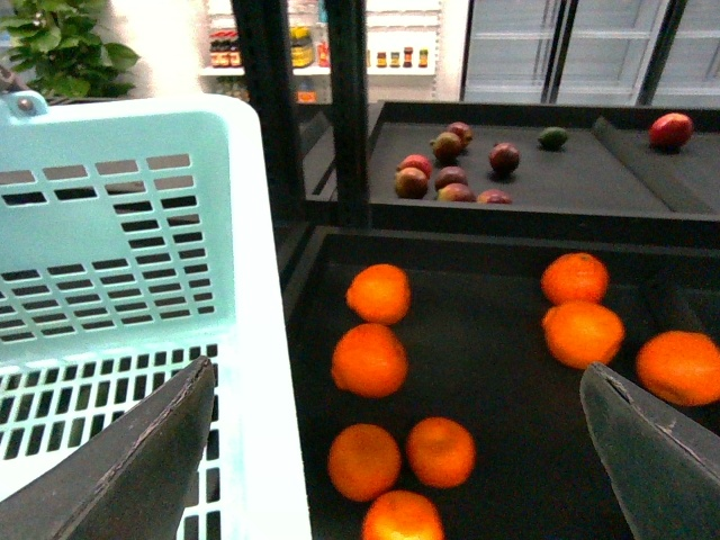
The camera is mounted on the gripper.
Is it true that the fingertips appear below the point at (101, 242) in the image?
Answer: Yes.
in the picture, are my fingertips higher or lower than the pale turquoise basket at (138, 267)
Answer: In the picture, the fingertips appear lower than the pale turquoise basket at (138, 267).
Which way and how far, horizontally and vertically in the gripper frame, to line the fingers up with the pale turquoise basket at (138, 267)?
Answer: The gripper should go 6.6in left and 3.3in down.
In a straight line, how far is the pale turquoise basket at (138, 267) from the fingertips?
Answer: Around 10.9in, I'd say.
